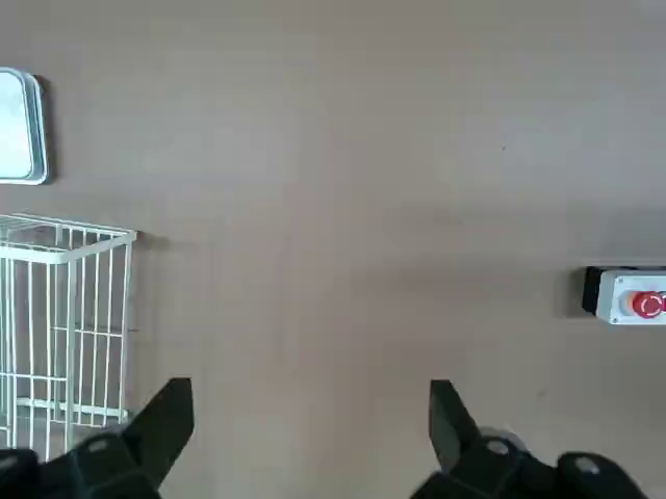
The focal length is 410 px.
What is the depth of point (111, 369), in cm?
63.2
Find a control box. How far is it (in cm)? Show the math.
Position in the image: (622, 295)
Endpoints: (623, 324), (624, 267)
Apparent size = √((624 - 623)² + (324 - 267)²) = 57 px
True size ≈ 8.0 cm
Distance from the camera = focal length × true size / apparent size = 410 × 8.0 / 57 = 57.5 cm
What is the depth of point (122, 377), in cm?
63.2
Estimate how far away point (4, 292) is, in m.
0.602
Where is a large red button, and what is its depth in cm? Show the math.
Position in the image: (648, 301)
Endpoints: (648, 292), (648, 318)
Apparent size = 318 - 292 = 26 px
True size ≈ 3.5 cm
Distance from the camera = focal length × true size / apparent size = 410 × 3.5 / 26 = 55.2 cm
